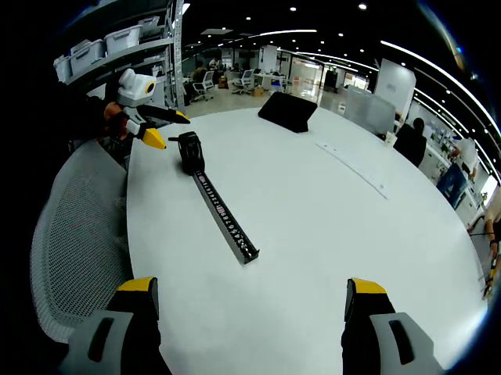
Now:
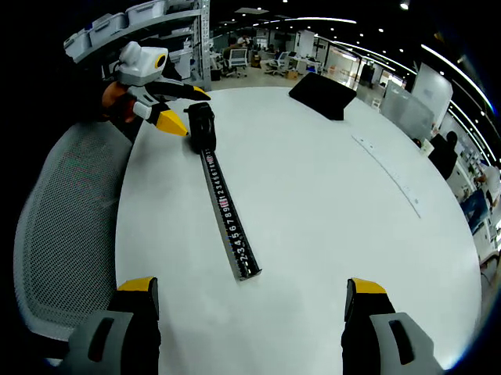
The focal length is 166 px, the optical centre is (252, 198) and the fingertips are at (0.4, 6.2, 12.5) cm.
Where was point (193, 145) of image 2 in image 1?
[185, 168]
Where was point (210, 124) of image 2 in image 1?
[199, 150]
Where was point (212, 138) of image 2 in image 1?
[201, 161]
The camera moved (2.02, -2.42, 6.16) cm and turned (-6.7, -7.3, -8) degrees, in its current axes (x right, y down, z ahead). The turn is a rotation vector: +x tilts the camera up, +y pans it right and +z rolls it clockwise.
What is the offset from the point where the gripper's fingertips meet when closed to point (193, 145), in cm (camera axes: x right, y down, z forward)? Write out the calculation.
In image 1: (185, 168)
Lens distortion: small
Without the rotation = (185, 168) rotated by (6.7, 7.3, 8) degrees = (213, 142)
Disparity in x = 213 − 193 = 20 px
Pixels from centre = 213 − 252 = -39 px
Depth = (focal length × move right − pixels from centre × move ahead) ÷ disparity = (166 × 2.02 − (-39) × 6.16) ÷ 20 = (335.32 − (-240.24)) ÷ 20 = 575.56 ÷ 20 = 28.8 cm
Right of the camera ≈ -11.1 cm
Down from the camera ≈ -10.0 cm
Offset = (right, down, depth) − fingertips = (-11.1, -10.0, 28.8) − (0.4, 6.2, 12.5) = (-11.5, -16.2, 16.3) cm
Is that point where the fingertips would close? no
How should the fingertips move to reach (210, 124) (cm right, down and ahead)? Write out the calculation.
In image 1: (199, 150)
Lens distortion: small
Without the rotation = (199, 150) rotated by (6.7, 7.3, 8) degrees = (228, 124)
Disparity in x = 228 − 210 = 18 px
Pixels from centre = 228 − 252 = -24 px
Depth = (focal length × move right − pixels from centre × move ahead) ÷ disparity = (166 × 2.02 − (-24) × 6.16) ÷ 18 = (335.32 − (-147.84)) ÷ 18 = 483.16 ÷ 18 = 26.8 cm
Right of the camera ≈ -7.5 cm
Down from the camera ≈ -13.2 cm
Offset = (right, down, depth) − fingertips = (-7.5, -13.2, 26.8) − (0.4, 6.2, 12.5) = (-7.9, -19.4, 14.3) cm
Is that point where the fingertips would close? no
